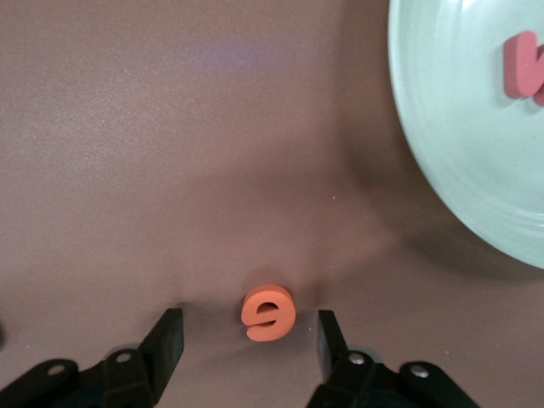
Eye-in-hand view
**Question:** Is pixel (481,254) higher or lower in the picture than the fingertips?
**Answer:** In the picture, pixel (481,254) appears higher than the fingertips.

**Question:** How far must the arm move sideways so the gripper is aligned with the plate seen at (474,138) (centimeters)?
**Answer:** 10.0 cm to the right, roughly.

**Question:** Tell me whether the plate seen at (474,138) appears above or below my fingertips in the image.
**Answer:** In the image, the plate seen at (474,138) is above the fingertips.

